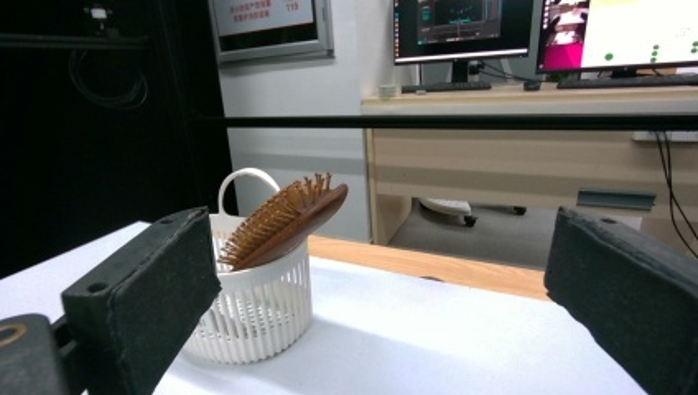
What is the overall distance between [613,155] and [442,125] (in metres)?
0.61

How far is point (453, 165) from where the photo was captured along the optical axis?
1.42 metres

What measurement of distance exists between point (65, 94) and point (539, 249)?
2046 mm

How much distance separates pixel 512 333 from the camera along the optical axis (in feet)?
1.11

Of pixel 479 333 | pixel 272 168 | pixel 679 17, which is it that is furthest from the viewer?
pixel 272 168

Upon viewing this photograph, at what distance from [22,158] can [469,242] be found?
182.7 centimetres

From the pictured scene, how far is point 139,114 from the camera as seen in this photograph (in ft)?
4.84

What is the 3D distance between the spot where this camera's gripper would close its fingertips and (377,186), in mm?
1505

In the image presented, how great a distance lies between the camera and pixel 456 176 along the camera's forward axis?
1434 mm

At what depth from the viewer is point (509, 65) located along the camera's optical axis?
1.85 meters

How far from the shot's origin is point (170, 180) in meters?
1.63

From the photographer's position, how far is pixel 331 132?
62.16 inches

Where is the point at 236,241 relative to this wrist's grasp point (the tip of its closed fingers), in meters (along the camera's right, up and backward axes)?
(-0.102, -0.027, -0.187)

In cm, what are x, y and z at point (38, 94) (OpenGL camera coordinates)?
(-104.5, 35.3, -120.1)

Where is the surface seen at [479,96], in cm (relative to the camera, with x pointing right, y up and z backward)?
(46.6, 36.0, -125.2)

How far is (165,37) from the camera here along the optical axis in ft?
4.56

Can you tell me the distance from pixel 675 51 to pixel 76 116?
2122mm

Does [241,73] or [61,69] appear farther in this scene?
[241,73]

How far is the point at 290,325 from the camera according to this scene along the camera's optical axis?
332 mm

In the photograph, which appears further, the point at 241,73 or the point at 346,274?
the point at 241,73

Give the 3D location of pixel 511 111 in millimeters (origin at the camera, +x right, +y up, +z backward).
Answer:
(549, 293, -1192)

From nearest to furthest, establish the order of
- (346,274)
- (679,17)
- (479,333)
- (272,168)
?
1. (479,333)
2. (346,274)
3. (679,17)
4. (272,168)

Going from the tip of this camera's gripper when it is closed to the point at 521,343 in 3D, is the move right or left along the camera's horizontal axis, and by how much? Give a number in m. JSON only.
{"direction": "right", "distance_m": 0.151}

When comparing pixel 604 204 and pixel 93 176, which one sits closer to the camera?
pixel 604 204

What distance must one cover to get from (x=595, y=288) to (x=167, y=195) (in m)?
1.79

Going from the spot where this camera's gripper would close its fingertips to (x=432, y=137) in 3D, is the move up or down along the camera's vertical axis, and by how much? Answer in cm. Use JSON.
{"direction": "up", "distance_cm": 25.0}

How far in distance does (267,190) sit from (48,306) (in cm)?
140.1
